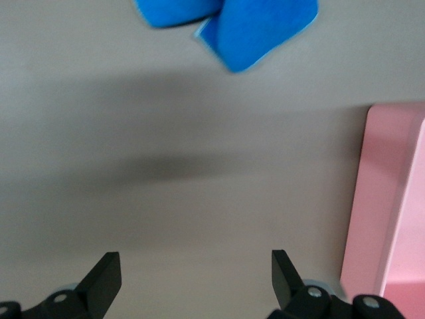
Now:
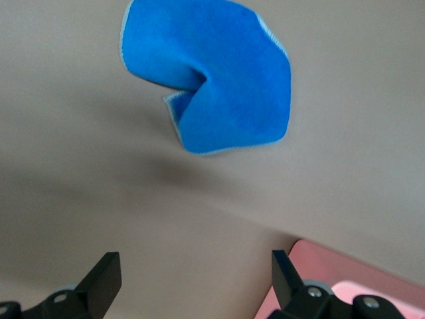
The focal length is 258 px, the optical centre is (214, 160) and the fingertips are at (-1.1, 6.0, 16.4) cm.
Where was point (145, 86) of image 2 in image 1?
[173, 33]
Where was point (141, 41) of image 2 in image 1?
out of view
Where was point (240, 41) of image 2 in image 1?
out of view
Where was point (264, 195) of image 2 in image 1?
[320, 80]
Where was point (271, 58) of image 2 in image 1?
out of view
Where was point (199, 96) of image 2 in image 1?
[227, 9]
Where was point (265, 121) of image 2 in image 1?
[295, 4]
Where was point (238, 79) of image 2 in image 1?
out of view
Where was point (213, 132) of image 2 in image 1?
[252, 39]
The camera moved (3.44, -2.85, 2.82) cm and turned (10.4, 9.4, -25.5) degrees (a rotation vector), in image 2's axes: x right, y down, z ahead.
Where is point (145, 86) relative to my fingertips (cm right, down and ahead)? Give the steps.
Match in image 1: (173, 33)
Lens distortion: small
Without the rotation = (173, 33) rotated by (-10.4, -9.4, 25.5) degrees = (181, 70)
Parallax in x = 181 - 145 = 36 px
Pixels from centre = 181 - 214 = -33 px
Depth = (focal length * move right - pixels from centre * move ahead) / parallax = (258 * 3.44 - (-33) * 2.82) / 36 = (887.52 - (-93.06)) / 36 = 980.58 / 36 = 27.2 cm
Right of the camera = (x - centre x) * depth / focal length = (145 - 214) * 27.2 / 258 = -7.3 cm
Down from the camera = (y - centre y) * depth / focal length = (86 - 160) * 27.2 / 258 = -7.8 cm
From the fingertips = (right, down, depth) - fingertips = (-7.3, -7.8, 27.2) - (-1.1, 6.0, 16.4) = (-6.2, -13.8, 10.8) cm
Between the fingers? no
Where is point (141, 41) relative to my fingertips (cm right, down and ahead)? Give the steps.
Match in image 1: out of view, so can't triangulate
Estimated depth ≈ 24.7 cm
Right of the camera = (x - centre x) * depth / focal length = (141 - 214) * 24.7 / 258 = -7.0 cm
Down from the camera = (y - centre y) * depth / focal length = (41 - 160) * 24.7 / 258 = -11.4 cm
From the fingertips = (right, down, depth) - fingertips = (-7.0, -11.4, 24.7) - (-1.1, 6.0, 16.4) = (-5.9, -17.4, 8.3) cm
Between the fingers? no
